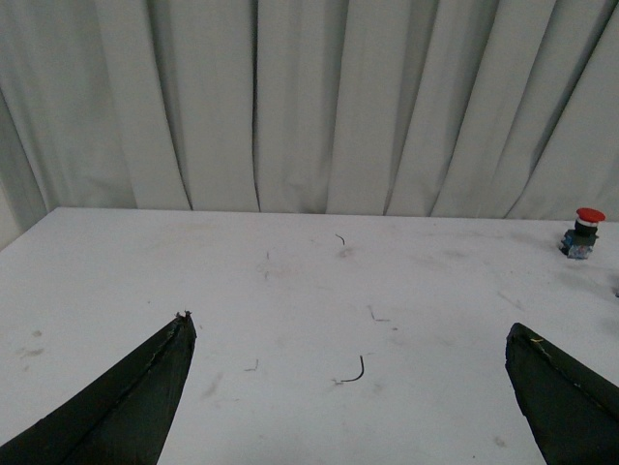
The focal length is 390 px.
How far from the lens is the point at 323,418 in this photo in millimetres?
355

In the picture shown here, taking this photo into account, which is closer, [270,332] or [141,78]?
[270,332]

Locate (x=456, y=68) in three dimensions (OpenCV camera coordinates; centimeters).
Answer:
(21.2, -24.4, 55.3)

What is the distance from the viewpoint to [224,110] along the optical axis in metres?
0.578

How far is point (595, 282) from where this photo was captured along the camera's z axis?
0.561m

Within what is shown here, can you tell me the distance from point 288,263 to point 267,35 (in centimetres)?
31.6

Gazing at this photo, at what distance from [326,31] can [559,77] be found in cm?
34.5

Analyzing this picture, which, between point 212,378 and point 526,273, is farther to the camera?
point 526,273

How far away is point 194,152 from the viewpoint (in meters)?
0.623

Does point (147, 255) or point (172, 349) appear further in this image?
point (147, 255)

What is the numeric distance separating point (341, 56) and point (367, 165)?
6.83 inches

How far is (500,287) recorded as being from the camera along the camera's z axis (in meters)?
0.542

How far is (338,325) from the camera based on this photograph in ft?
1.520

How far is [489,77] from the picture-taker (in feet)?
1.792

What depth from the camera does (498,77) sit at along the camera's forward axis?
0.546 meters

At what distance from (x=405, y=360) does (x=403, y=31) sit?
0.420m

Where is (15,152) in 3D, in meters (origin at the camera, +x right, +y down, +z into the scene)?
(-0.462, -0.134, 0.601)

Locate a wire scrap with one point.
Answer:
[363,367]
